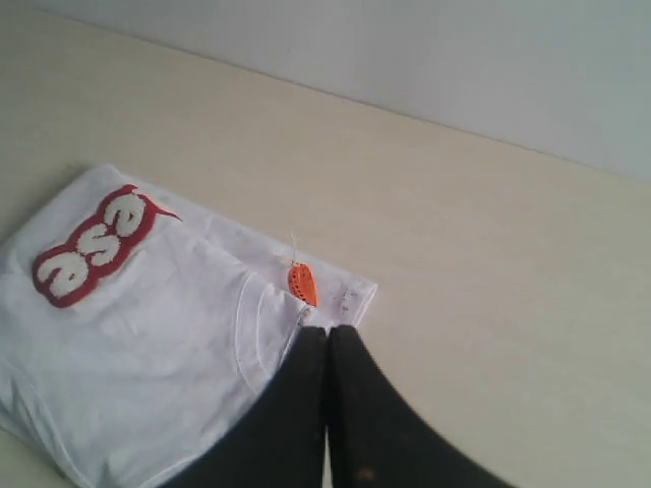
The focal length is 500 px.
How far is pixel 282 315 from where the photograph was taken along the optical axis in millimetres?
412

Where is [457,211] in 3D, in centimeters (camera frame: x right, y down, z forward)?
(13.0, -1.3, 49.1)

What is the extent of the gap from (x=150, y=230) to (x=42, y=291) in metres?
0.100

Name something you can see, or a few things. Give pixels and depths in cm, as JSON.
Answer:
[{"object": "white T-shirt", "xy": [133, 356], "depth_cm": 39.5}]

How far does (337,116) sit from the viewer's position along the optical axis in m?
0.561

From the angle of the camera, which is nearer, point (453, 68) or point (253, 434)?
point (253, 434)

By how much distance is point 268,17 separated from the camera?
1.700 ft

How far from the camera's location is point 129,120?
0.555 meters

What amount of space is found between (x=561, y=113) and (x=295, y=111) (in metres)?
0.272

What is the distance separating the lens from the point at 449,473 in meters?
0.063

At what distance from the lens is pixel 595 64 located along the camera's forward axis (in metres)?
0.421

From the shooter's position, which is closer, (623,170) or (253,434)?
(253,434)

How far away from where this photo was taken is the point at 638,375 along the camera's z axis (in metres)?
0.401

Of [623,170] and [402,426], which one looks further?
[623,170]

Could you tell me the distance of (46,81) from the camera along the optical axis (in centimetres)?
58.6

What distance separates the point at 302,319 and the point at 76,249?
0.205 metres

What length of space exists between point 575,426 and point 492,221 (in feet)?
0.622

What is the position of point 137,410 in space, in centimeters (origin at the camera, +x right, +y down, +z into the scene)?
(-13.6, 13.5, 36.9)
